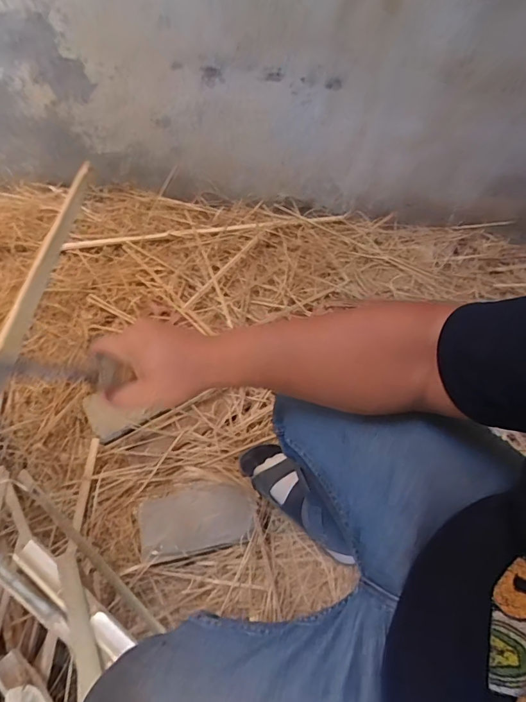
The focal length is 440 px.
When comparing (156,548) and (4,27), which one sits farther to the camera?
(4,27)

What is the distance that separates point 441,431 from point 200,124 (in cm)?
96.6

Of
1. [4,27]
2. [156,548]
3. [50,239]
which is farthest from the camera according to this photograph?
[4,27]

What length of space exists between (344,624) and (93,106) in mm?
1169

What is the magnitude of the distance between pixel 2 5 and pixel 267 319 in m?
0.832

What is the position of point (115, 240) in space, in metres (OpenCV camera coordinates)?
(-0.381, -0.285, 1.120)

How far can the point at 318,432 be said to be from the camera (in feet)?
1.621

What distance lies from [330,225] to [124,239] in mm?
563

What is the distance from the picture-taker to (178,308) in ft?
3.271

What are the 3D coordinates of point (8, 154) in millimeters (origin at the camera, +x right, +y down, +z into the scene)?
(-674, -520, 1150)

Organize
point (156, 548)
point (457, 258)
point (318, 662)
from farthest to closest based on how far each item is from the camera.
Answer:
point (457, 258)
point (156, 548)
point (318, 662)

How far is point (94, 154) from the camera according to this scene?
3.771 feet

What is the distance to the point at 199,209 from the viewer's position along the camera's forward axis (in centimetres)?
121.0

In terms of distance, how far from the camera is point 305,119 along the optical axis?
41.72 inches

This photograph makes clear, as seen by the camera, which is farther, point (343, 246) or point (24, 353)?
point (343, 246)

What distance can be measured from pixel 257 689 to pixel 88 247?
1015 mm

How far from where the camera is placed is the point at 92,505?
2.627ft

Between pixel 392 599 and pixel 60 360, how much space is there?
0.810 meters

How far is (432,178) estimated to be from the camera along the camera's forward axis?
4.139 feet

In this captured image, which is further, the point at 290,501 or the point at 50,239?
the point at 290,501

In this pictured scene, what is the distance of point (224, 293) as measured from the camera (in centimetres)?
107.0

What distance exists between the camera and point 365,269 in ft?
3.884

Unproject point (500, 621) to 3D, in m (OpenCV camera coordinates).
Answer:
(0.151, 0.172, 0.276)
